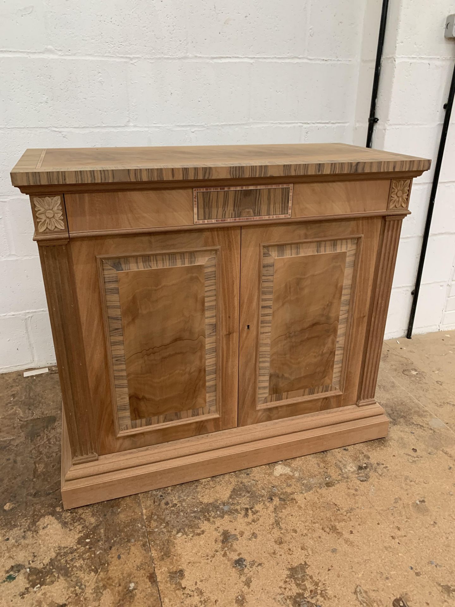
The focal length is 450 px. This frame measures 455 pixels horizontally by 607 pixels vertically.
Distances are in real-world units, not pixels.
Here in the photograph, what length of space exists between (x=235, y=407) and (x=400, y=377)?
0.89 metres

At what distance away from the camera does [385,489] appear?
1380 millimetres

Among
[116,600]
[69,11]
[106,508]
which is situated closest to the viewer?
[116,600]

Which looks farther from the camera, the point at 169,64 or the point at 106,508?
the point at 169,64

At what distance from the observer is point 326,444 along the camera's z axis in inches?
60.2

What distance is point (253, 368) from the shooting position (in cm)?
141

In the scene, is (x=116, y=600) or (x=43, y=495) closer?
(x=116, y=600)

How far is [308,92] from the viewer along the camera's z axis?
186 cm

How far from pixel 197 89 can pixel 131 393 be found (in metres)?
1.18

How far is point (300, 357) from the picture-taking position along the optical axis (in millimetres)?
1446

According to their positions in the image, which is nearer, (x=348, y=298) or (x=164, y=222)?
(x=164, y=222)

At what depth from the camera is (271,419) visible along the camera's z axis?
1502 millimetres

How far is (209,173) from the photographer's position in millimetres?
1112

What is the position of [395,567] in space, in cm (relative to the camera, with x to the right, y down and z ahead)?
(43, 67, 114)

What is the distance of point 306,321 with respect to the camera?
4.59 ft

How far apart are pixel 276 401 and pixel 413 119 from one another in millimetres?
1303

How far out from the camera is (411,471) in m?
1.45

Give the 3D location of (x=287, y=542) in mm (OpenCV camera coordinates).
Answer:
(160, 641, 1209)

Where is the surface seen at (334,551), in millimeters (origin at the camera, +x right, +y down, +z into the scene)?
(281, 653, 1184)

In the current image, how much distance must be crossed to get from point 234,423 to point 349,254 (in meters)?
0.65

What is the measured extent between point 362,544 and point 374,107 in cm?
161

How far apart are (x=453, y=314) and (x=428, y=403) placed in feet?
2.47

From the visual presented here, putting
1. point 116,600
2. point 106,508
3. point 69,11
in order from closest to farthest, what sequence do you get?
1. point 116,600
2. point 106,508
3. point 69,11
